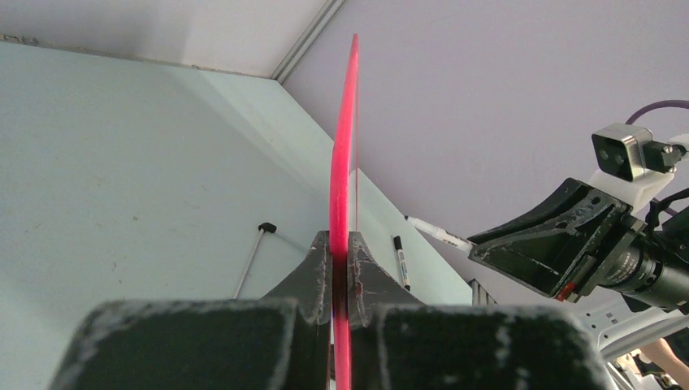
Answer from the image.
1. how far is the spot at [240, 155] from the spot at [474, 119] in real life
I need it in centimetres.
52.9 cm.
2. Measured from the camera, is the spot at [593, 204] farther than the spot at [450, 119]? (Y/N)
N.
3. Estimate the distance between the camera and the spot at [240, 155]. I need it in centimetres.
54.2 cm.
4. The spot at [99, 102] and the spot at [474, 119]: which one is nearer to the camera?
The spot at [99, 102].
